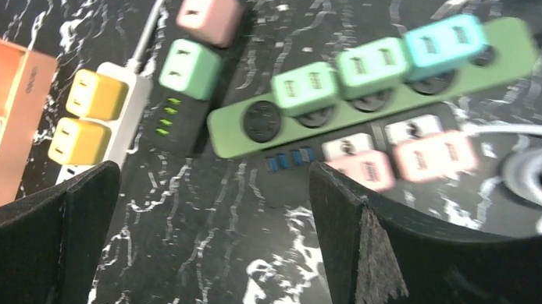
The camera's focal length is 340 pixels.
Operator: A helper must lay a rope straight from the camera to one object. Which requires the longest rope, the green power strip located at <512, 44> or the socket strip located at <124, 125>?
Robot: the socket strip
Operator: For a vector drawn from the socket strip located at <124, 125> to the green power strip located at <512, 44> in image coordinates, does its horizontal component point right or left?
Robot: right
Operator: Would it be accurate to say the green power strip located at <512, 44> is farther from the camera than the socket strip located at <124, 125>?
Robot: no
Operator: If you were moving the socket strip located at <124, 125> instead, would you move it left or right, as the camera sees it, to put it dead centre?
Robot: right
Operator: From the camera's view, which side of the gripper, right or left, is opposite the side the green power strip located at <512, 44> is on?
Robot: left
